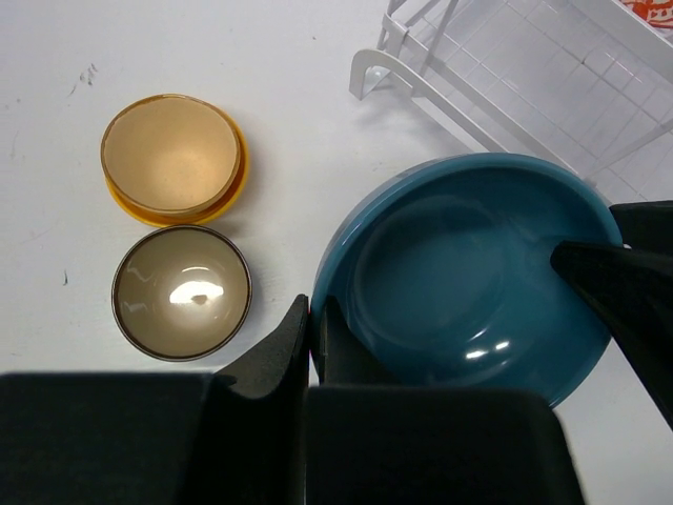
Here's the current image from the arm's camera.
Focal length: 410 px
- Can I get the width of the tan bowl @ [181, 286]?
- I'd say 0.11 m.
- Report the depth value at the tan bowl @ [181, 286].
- Close to 0.39 m.
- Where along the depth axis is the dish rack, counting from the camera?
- It's about 0.44 m away.
